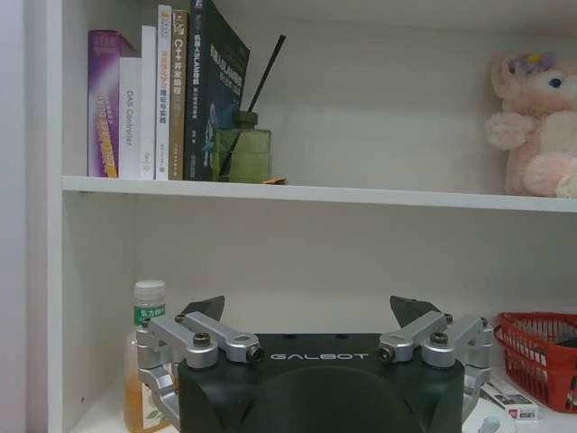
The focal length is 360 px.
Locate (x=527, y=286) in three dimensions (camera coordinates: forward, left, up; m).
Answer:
(0.728, -0.492, -0.134)

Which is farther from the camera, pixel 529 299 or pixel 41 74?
pixel 529 299

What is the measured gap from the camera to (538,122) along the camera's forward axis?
607 millimetres

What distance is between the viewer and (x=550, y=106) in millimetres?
600

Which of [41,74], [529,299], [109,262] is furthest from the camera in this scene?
[529,299]

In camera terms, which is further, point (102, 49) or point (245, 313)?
point (245, 313)

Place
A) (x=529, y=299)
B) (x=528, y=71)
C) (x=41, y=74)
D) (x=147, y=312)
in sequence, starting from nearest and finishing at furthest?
(x=147, y=312) → (x=528, y=71) → (x=41, y=74) → (x=529, y=299)

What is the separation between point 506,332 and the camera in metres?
0.668

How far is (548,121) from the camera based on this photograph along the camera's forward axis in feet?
1.968

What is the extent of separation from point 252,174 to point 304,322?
0.327m

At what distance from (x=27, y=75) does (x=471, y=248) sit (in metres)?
0.924

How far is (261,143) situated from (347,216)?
24.2 centimetres

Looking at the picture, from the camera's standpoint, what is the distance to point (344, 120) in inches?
27.00

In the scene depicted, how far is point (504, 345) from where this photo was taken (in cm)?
66.6

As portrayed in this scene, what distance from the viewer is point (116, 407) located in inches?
21.21

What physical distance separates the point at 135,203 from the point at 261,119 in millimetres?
288

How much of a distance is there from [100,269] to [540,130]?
75.8cm

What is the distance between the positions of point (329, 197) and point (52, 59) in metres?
0.376

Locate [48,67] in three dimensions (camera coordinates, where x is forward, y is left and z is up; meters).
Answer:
(0.425, 0.292, 0.187)

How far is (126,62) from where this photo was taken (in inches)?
19.18

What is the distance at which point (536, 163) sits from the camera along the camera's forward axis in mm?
560

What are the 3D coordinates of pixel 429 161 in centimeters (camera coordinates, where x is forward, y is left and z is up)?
(69.9, -27.6, 11.8)

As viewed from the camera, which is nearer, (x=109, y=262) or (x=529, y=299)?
(x=109, y=262)
